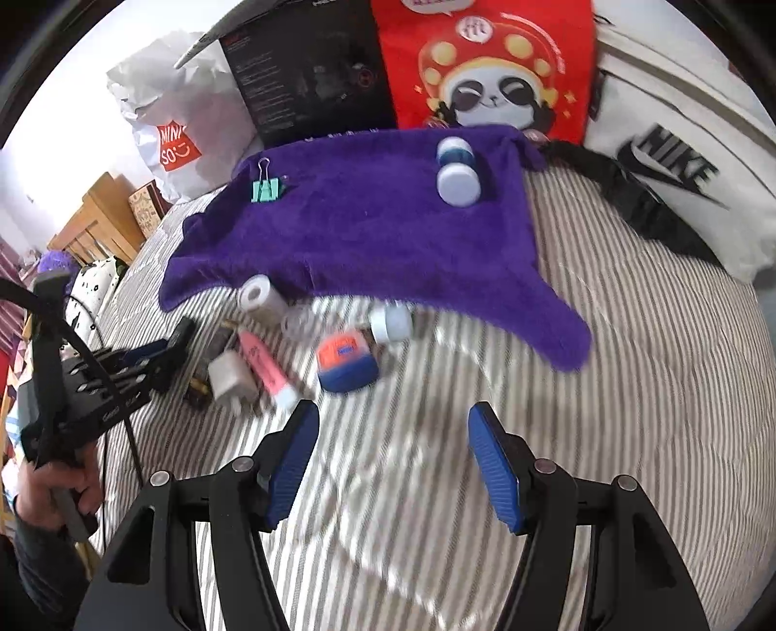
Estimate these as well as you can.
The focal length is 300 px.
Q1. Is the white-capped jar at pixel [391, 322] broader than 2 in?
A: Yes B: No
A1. B: No

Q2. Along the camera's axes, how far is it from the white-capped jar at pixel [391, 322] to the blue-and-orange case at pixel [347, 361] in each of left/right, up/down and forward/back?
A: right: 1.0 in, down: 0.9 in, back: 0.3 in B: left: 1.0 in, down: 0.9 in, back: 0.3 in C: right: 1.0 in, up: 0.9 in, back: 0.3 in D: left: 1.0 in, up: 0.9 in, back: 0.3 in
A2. B: left: 1.0 in, down: 0.9 in, back: 0.3 in

